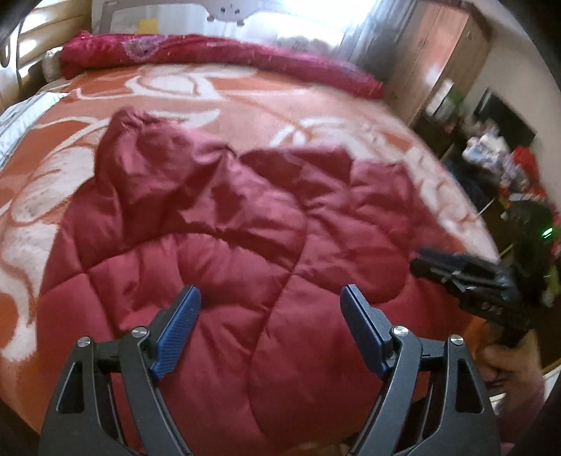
Prompt: Point to a dark red quilted garment, then give the depth in millimeters. (Use 'None' if it's out of view.)
Response: [228, 228], 155 mm

Prompt: At which pixel can you see the rolled pink-red blanket, and how far away, in millimeters? (Use 'None' if it's out of view.)
Response: [210, 53], 698 mm

Prompt: At what distance from the camera does the spot at pixel [105, 122] appear? Give it in millimeters.
Response: 341

Prompt: Range to the spot at pixel [327, 303]? Give it in millimeters.
Response: 134

